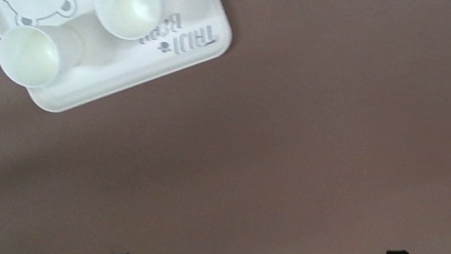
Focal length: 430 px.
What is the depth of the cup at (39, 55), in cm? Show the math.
True size ≈ 7.4 cm
Endpoints: (39, 27), (39, 87)
Size in the image = 87 - 27 = 60 px
Depth = focal length * true size / size in the image = 430 * 7.4 / 60 = 53.0 cm
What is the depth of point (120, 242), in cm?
68.5
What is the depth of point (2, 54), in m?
0.516
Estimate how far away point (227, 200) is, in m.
0.653
